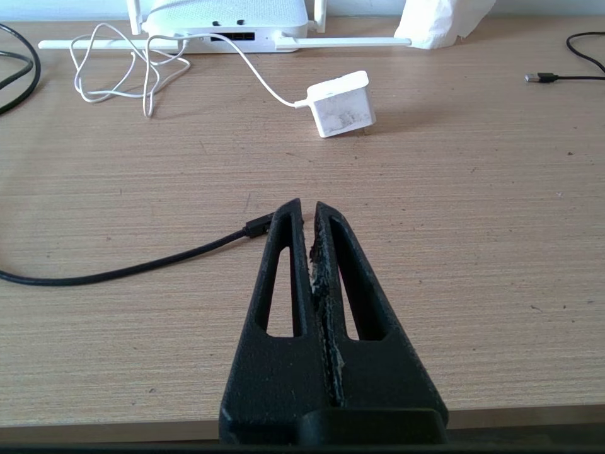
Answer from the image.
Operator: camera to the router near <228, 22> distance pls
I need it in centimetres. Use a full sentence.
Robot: The estimated depth of the router near <228, 22> from the camera is 49.1 cm.
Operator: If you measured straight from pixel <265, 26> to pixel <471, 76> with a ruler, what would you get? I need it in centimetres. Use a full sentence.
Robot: The distance separating pixel <265, 26> and pixel <471, 76> is roughly 25.1 cm.
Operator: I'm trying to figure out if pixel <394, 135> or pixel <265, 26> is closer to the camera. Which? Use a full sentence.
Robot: Weighing pixel <394, 135> against pixel <265, 26> for camera distance, the nearer is pixel <394, 135>.
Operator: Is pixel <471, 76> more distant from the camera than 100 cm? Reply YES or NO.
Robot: NO.
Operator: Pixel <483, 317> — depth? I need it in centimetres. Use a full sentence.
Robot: The z-distance from the camera to pixel <483, 317> is 28.9 cm.
